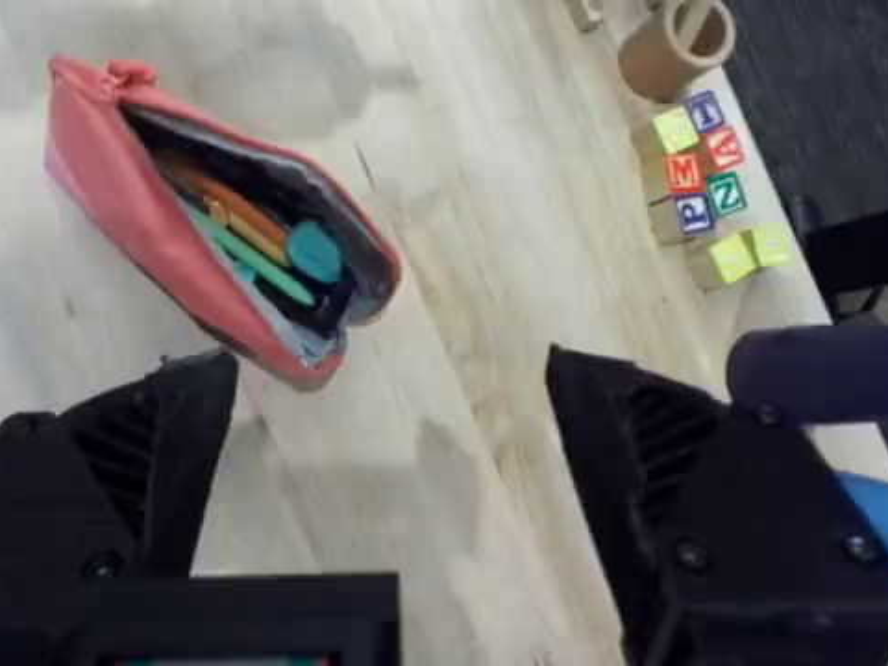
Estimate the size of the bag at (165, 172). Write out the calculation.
Physical size ≈ 22.0 cm
Edge pixels: (50, 81), (359, 324)
Size in pixels = √((359 − 50)² + (324 − 81)²) = 393 px
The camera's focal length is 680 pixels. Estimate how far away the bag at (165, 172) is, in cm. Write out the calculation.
Distance = focal length × physical size / size in pixels = 680 × 22.0 / 393 = 38.1 cm
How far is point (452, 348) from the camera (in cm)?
47.1
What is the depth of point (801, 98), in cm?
166.4
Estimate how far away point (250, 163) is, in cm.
37.9
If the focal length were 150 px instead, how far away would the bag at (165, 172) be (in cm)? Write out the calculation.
Distance = focal length × physical size / size in pixels = 150 × 22.0 / 393 = 8.4 cm
